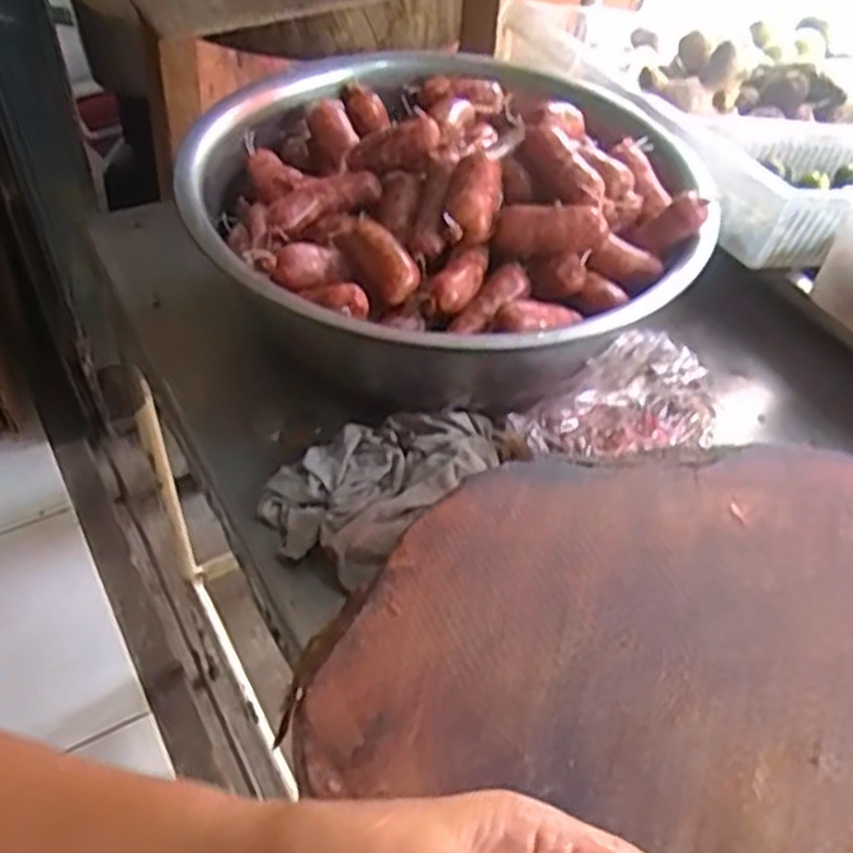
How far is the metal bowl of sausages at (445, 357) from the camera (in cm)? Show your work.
Edges: (179, 215), (721, 215)
True size ≈ 39.5 cm
Apparent size = 721 − 179 = 542 px
Focal length ≈ 860 px
Depth = focal length × true size ÷ apparent size = 860 × 39.5 ÷ 542 = 62.7 cm
